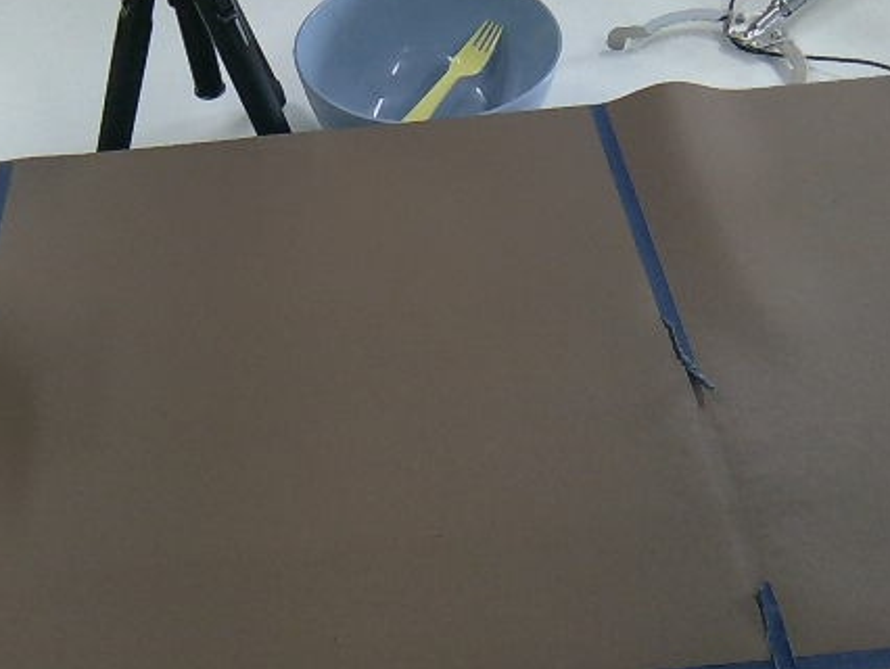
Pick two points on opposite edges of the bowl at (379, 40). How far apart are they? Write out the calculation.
Actual size ≈ 19.6 cm
Edge pixels: (294, 56), (559, 32)
Apparent size = sqrt((559 - 294)^2 + (56 - 32)^2) = 266 px
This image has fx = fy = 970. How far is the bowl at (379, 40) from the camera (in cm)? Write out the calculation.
Distance from the camera = focal length * actual size / apparent size = 970 * 19.6 / 266 = 71.5 cm
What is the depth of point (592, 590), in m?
0.449
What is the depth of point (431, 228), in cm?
59.1
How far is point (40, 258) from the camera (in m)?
0.597
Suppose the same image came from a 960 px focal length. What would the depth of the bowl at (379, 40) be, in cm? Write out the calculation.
Distance from the camera = focal length * actual size / apparent size = 960 * 19.6 / 266 = 70.7 cm
